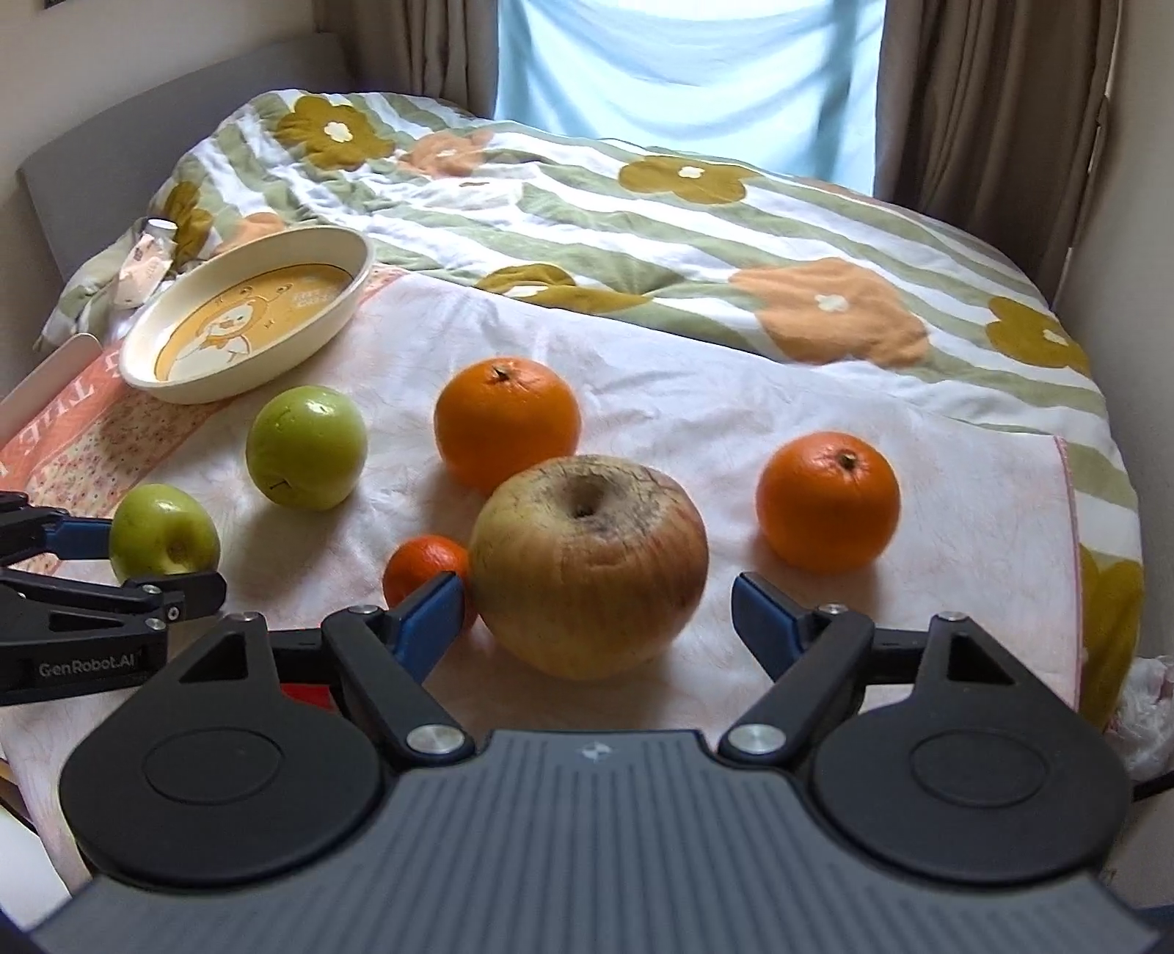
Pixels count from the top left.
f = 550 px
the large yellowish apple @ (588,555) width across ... 6.7 centimetres.
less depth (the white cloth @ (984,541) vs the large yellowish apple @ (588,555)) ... The large yellowish apple.
